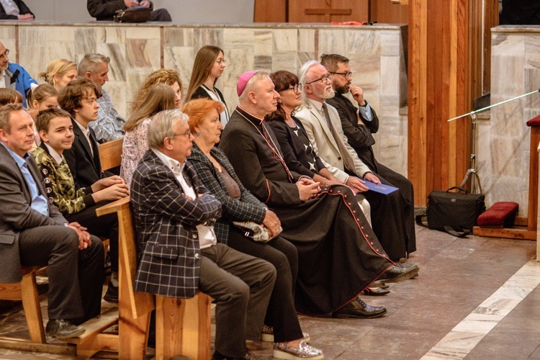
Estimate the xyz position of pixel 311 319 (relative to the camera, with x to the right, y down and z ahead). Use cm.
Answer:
(23, 77, 806)

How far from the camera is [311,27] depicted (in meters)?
12.5

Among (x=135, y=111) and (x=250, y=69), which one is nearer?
(x=135, y=111)

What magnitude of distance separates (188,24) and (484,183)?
313 centimetres

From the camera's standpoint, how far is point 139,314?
6666 millimetres

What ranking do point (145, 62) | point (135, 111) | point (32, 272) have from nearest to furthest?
point (32, 272)
point (135, 111)
point (145, 62)

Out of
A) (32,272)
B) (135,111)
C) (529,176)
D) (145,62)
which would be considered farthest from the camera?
(145,62)

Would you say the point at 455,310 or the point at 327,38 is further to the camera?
the point at 327,38

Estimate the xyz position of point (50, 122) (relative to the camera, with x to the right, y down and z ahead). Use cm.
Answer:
(-114, -30, 758)

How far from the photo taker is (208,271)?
21.5ft

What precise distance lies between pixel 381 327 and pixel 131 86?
6.24m

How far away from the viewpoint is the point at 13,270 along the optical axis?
271 inches

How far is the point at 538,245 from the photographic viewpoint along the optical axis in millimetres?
9867

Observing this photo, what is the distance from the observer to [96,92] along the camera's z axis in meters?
8.67

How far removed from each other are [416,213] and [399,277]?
2.65 meters

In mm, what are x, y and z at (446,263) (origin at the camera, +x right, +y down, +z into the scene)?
(1207, 568, 9973)

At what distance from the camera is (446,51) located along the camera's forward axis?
1172 centimetres

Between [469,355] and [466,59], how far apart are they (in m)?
5.01

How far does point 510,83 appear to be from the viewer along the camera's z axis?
11568mm

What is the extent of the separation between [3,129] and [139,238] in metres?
0.90

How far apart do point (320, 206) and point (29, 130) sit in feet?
5.99

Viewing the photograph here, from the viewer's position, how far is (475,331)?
25.2 ft

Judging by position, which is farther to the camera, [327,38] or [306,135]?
[327,38]
